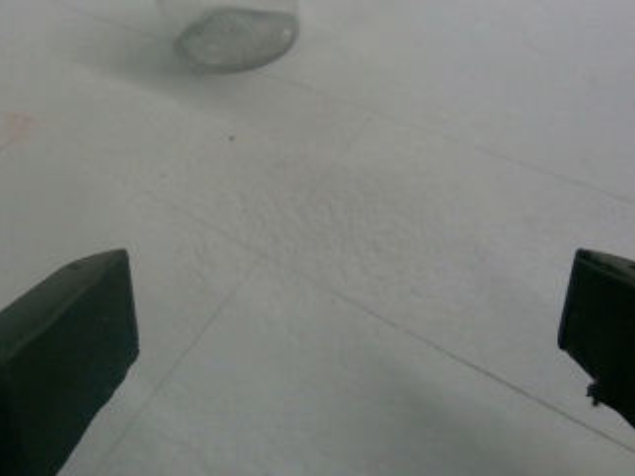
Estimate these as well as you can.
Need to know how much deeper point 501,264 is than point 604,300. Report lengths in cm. 8.1
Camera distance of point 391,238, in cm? 16.8
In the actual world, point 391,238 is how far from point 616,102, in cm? 13.4
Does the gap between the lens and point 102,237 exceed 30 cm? No.
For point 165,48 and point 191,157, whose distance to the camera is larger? point 165,48
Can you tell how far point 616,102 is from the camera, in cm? 20.5
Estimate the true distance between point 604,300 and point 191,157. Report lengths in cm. 16.9
